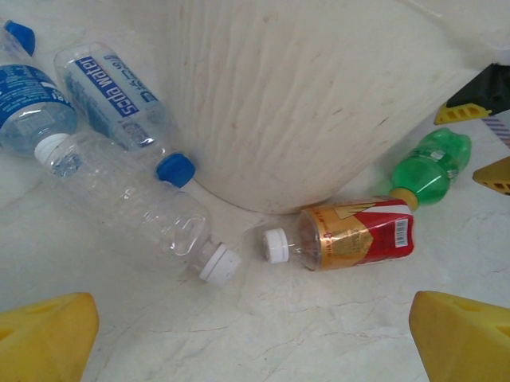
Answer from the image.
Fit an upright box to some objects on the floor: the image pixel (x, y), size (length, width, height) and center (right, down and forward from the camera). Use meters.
- clear plastic bottle: [100, 180]; [0.177, 0.051, 0.057]; [-0.094, 0.018, 0.249] m
- orange red labeled bottle: [375, 229]; [0.123, 0.053, 0.070]; [0.071, 0.043, 0.283] m

